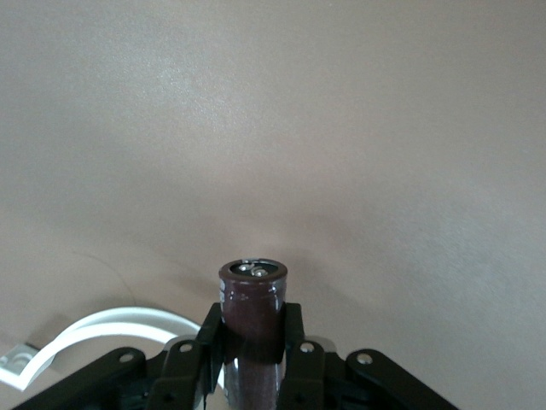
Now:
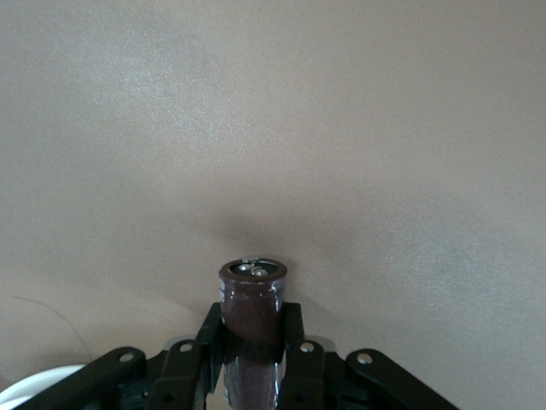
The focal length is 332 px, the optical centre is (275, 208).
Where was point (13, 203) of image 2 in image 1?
[73, 177]
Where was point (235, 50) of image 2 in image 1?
[249, 50]
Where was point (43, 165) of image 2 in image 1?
[97, 146]
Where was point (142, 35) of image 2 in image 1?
[174, 39]
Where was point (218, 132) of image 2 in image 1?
[235, 118]
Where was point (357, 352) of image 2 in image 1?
on the gripper
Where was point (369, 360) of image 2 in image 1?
on the gripper
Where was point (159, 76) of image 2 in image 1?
[187, 73]
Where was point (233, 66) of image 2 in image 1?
[247, 63]
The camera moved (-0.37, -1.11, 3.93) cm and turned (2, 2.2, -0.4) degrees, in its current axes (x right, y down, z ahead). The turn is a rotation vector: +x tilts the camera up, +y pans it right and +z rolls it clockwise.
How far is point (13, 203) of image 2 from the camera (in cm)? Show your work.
Same point in image 1: (73, 177)
Lens distortion: small
With the camera's turn undone = (73, 177) rotated by (-2, -2.2, 0.4) degrees = (56, 187)
Disparity in x = 56 - 13 = 43 px
Pixels from centre = 56 - 275 = -219 px
Depth = (focal length * move right - pixels from centre * move ahead) / disparity = (332 * (-0.37) - (-219) * 3.93) / 43 = (-122.84 - (-860.67)) / 43 = 737.83 / 43 = 17.2 cm
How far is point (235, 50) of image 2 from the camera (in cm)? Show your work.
Same point in image 1: (249, 50)
Lens distortion: small
With the camera's turn undone = (249, 50) rotated by (-2, -2.2, 0.4) degrees = (238, 63)
Disparity in y = 63 - 50 = 13 px
Pixels from centre = 63 - 208 = -145 px
Depth = (focal length * move down - pixels from centre * move ahead) / disparity = (332 * (-1.11) - (-145) * 3.93) / 13 = (-368.52 - (-569.85)) / 13 = 201.33 / 13 = 15.5 cm
